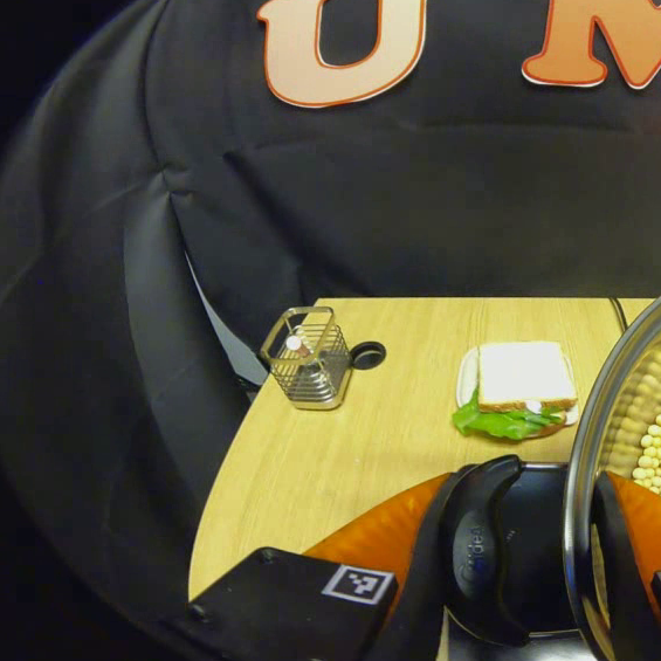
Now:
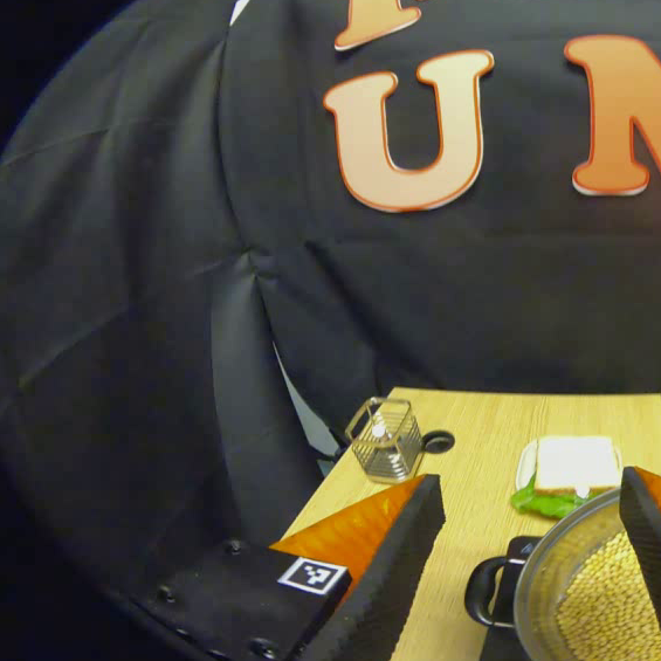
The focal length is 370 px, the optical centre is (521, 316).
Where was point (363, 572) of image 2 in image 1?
on the gripper
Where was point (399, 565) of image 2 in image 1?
on the gripper
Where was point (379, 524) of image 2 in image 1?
on the gripper
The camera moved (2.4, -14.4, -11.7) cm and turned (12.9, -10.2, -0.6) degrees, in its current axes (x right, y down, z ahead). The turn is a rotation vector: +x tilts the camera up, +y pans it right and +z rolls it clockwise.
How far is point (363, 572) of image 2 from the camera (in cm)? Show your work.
In image 1: it moves with the camera, so can't triangulate
Depth by eye ≈ 7.0 cm
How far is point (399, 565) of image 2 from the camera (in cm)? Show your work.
In image 1: it moves with the camera, so can't triangulate
Depth by eye ≈ 8.2 cm
